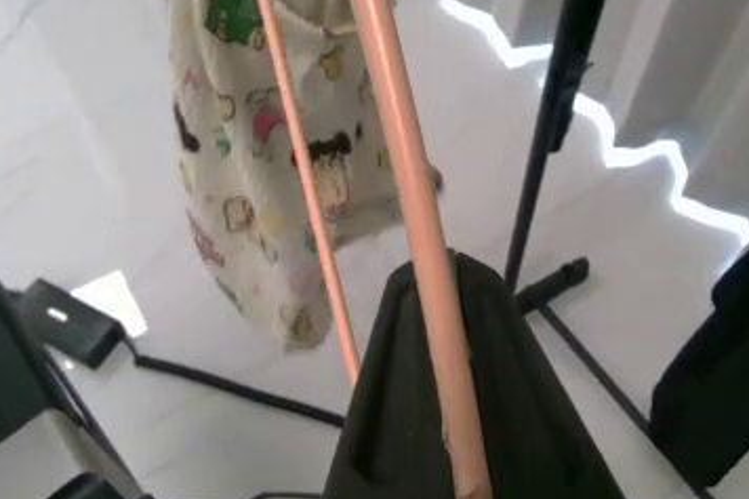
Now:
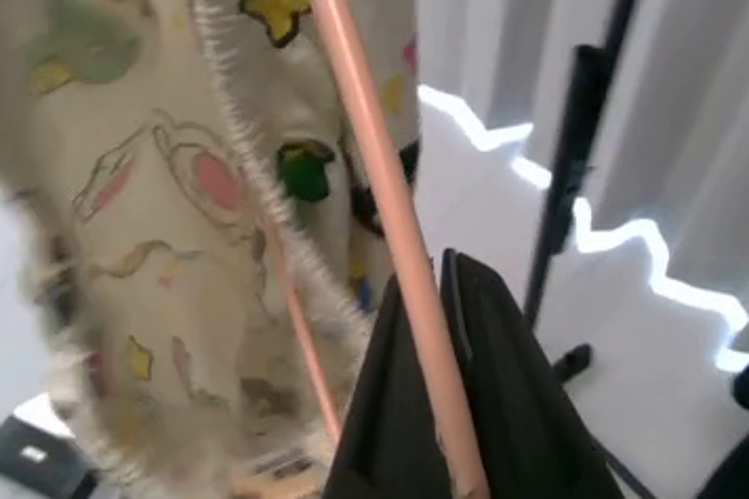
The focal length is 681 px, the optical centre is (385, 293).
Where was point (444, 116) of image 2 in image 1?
[471, 30]
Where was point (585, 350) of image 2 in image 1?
[583, 264]
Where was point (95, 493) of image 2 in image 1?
[114, 352]
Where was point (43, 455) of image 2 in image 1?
[65, 317]
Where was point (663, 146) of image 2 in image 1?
[681, 69]
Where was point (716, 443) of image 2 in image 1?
hidden
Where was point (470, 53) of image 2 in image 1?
out of view
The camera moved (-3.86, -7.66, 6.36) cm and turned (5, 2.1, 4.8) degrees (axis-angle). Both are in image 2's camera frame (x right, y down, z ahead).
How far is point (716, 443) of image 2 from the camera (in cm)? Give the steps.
Match in image 1: hidden, so can't triangulate
Depth ~ 112.0 cm
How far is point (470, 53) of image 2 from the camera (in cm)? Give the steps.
Match in image 1: out of view, so can't triangulate
Depth ~ 147.1 cm
